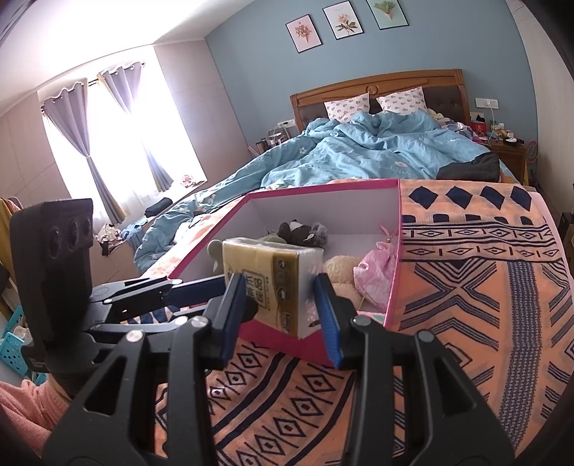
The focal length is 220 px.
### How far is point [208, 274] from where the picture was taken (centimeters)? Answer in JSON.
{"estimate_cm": 35.0}

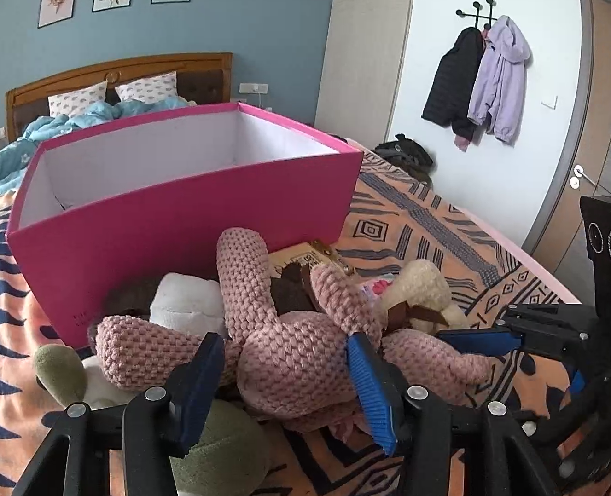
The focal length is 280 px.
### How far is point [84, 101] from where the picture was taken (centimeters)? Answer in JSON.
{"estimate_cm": 121.4}

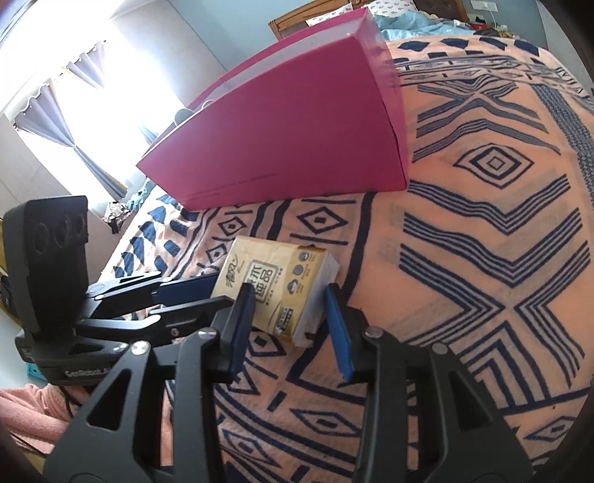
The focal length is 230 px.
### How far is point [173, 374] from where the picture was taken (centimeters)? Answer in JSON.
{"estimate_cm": 6.4}

